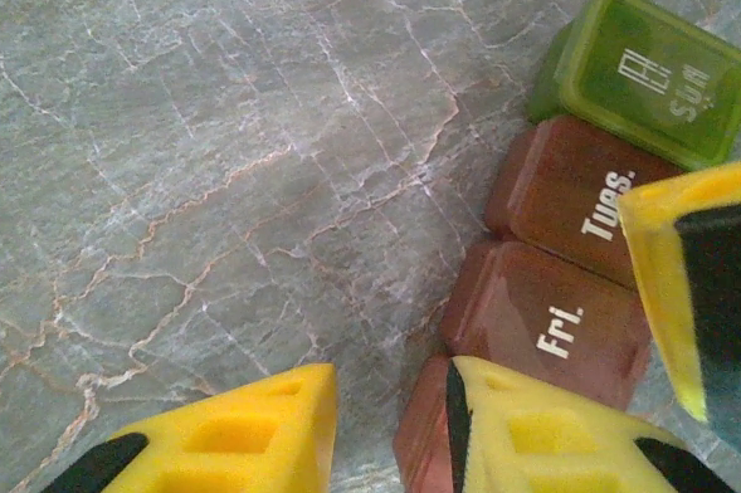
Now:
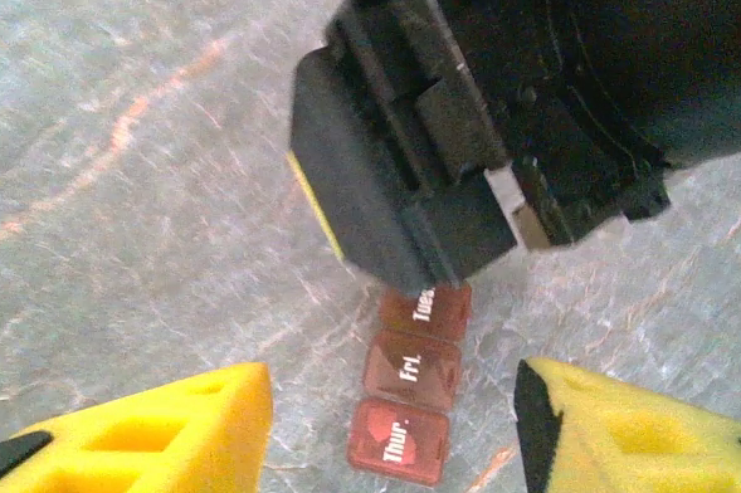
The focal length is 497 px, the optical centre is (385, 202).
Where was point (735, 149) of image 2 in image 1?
moved
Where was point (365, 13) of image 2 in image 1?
moved
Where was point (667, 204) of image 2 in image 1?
moved
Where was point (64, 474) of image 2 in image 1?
on the gripper
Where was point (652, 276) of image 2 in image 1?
out of view
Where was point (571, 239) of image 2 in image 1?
moved
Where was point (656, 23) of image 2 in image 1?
moved
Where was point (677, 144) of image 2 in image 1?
moved
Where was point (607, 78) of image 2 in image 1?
moved
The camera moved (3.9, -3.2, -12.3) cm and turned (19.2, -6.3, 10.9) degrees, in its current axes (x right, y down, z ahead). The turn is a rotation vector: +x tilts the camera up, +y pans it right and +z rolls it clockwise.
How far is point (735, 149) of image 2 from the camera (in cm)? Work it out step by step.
Same point in image 1: it moved, so can't triangulate
Estimated depth: about 8.6 cm
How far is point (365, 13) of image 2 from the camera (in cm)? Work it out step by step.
Same point in image 1: it moved, so can't triangulate
Estimated depth: about 9.6 cm
